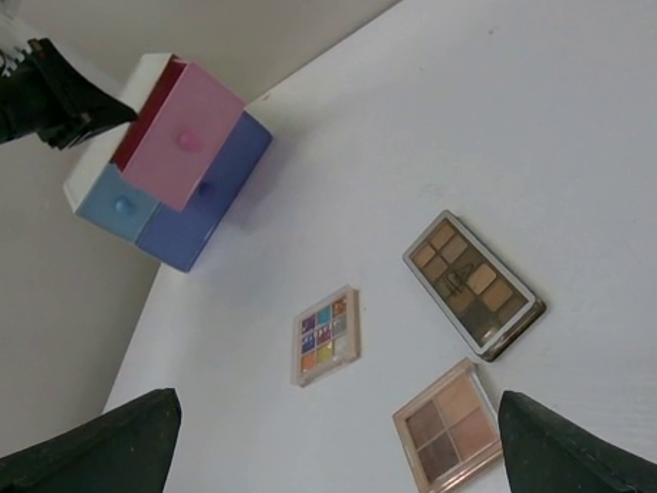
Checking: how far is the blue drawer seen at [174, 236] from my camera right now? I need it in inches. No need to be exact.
30 in, roughly.

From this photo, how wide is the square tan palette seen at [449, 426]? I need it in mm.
About 65 mm, judging by the image.

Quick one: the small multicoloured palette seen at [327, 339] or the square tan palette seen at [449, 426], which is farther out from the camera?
The small multicoloured palette is more distant.

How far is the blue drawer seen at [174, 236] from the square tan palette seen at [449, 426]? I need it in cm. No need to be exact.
About 54 cm.

